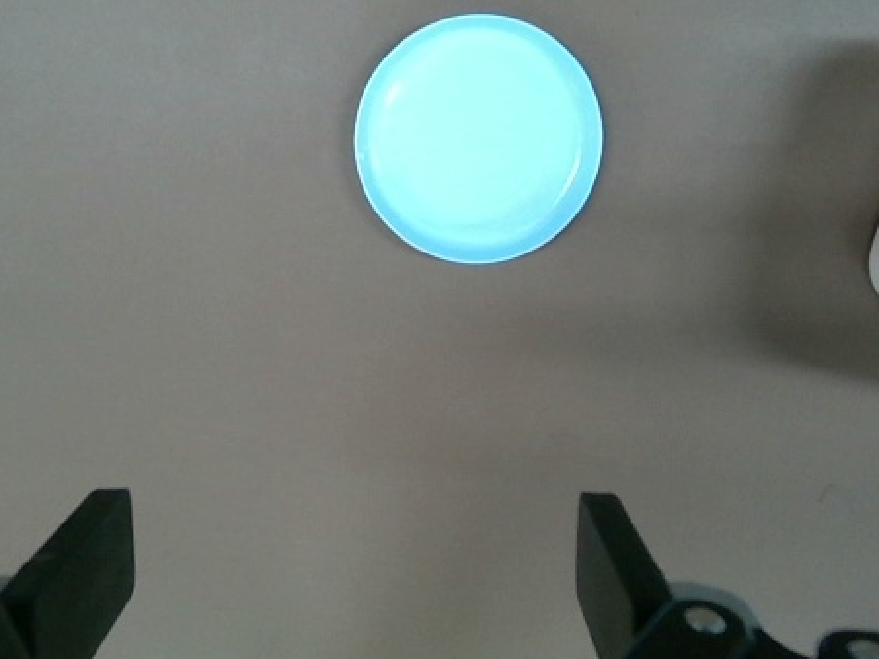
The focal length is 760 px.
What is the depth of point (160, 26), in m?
0.581
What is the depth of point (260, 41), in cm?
58.0
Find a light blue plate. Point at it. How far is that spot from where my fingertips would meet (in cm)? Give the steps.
Where the fingertips would meet: at (354, 535), depth ≈ 16.4 cm
Light blue plate: at (480, 123), depth ≈ 57.6 cm
Ahead = object depth - fingertip depth = 57.6 - 16.4 = 41.2 cm
Right of the fingertips ≈ 7.0 cm
Down from the fingertips ≈ -15.8 cm
Total distance = √(ahead² + right² + down²) = √(41.2² + 7.0² + (-15.8)²) = 44.7 cm
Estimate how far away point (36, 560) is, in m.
0.121
